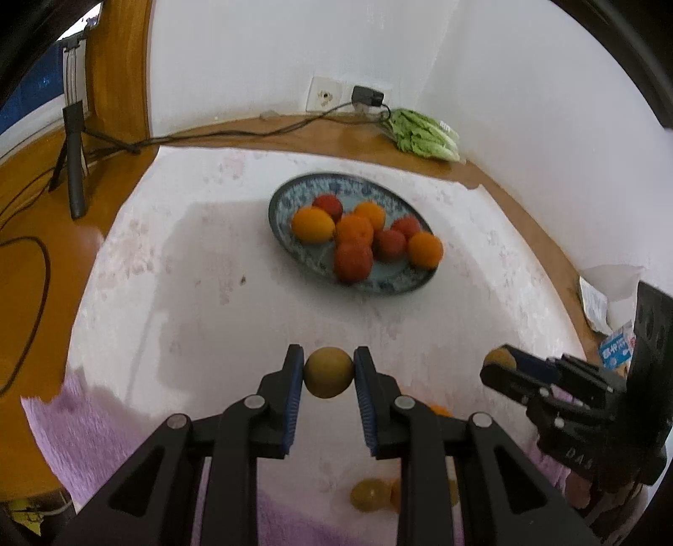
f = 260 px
**What's the camera's distance to the surface at column 379, row 444? [inches] Format: JSON**
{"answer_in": 2.5}

**Say whether the surface at column 533, row 346 is located less than 20 inches from the camera that shot this. Format: JSON**
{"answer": true}

**I need the actual distance from the surface at column 332, row 483 to the surface at column 390, row 219, not the on-screen one. [inches] Format: JSON**
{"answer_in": 10.4}

**Find the distance between the surface at column 379, row 394 and the surface at column 379, row 444. [inches] Format: JSON**
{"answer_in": 0.8}

